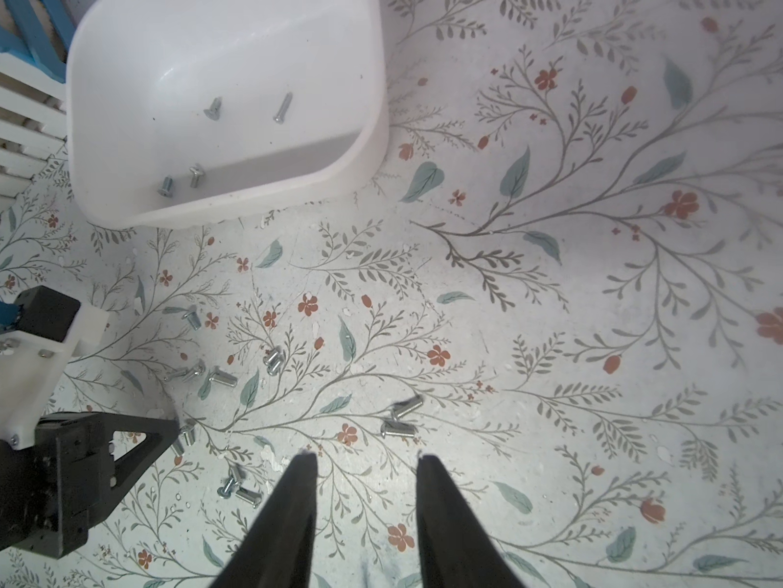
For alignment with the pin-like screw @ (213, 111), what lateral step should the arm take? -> left: 0.134 meters
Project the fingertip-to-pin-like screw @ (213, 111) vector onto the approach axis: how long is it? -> ~0.255 meters
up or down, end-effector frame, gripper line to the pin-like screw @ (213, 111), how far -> up: 0.088 meters
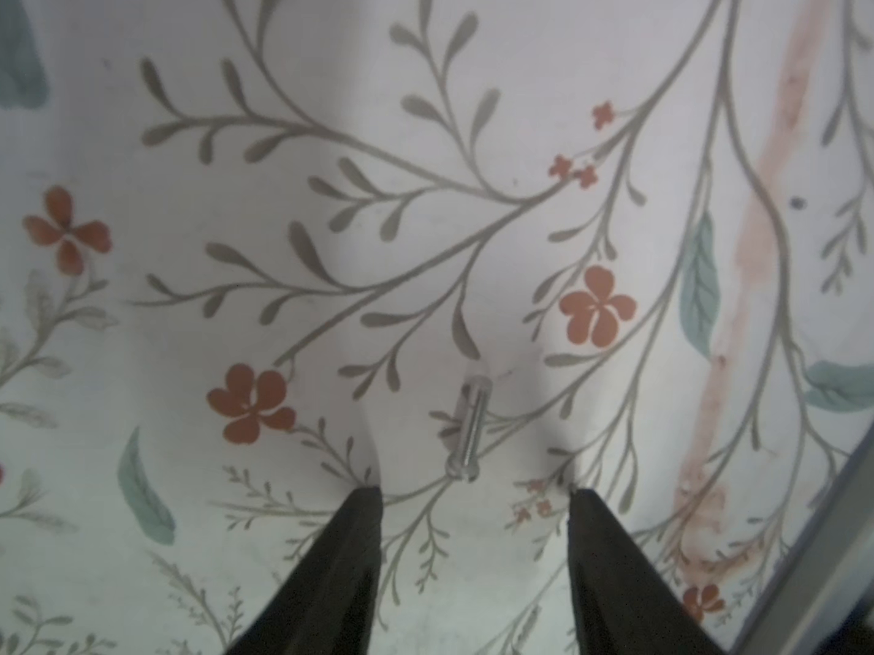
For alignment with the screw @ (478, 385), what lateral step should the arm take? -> right: 0.001 meters
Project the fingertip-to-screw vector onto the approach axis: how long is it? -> ~0.009 meters
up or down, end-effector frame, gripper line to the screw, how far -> up: 0.027 meters
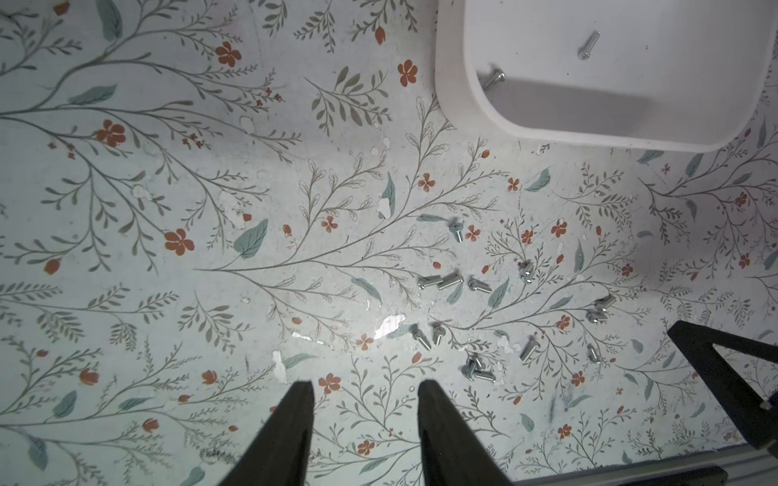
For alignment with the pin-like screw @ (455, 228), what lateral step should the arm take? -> right: 0.069 meters
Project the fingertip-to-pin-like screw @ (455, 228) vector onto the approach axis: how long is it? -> ~0.143 meters
